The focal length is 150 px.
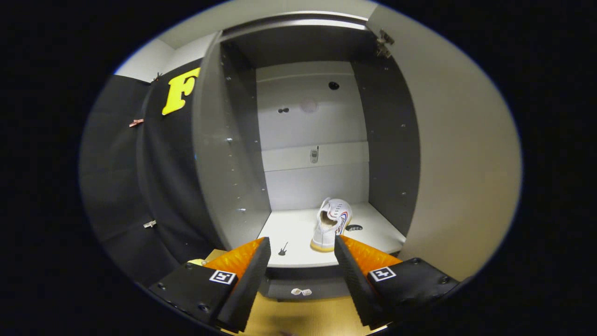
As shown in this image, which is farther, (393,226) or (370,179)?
(370,179)

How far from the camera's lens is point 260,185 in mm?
401

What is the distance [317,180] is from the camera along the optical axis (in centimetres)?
46.7

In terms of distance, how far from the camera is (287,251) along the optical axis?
0.28 meters

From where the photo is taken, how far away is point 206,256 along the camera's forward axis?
57.9 cm

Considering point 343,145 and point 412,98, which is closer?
point 412,98

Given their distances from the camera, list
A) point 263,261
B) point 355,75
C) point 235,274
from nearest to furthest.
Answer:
point 235,274 < point 263,261 < point 355,75

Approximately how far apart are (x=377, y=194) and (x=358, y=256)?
365mm

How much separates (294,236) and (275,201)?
0.17 meters

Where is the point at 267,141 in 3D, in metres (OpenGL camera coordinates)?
(-0.104, 0.112, -0.435)

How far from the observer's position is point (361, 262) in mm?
84

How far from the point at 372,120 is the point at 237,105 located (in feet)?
1.14

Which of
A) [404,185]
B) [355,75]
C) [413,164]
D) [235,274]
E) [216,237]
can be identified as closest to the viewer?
[235,274]

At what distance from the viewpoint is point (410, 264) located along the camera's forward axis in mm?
60

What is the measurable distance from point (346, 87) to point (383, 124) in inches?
7.89

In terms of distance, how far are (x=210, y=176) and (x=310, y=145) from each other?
12.38 inches

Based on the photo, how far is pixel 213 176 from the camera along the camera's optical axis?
192 millimetres

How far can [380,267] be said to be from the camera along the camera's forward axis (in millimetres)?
73

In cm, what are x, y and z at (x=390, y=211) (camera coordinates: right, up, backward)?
(22.2, -10.9, -33.3)

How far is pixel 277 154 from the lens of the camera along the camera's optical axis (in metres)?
0.45

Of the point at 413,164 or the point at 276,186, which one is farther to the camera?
the point at 276,186

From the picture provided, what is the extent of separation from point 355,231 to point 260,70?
0.61 m

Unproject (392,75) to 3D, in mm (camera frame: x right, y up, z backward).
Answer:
(183, 231, -205)
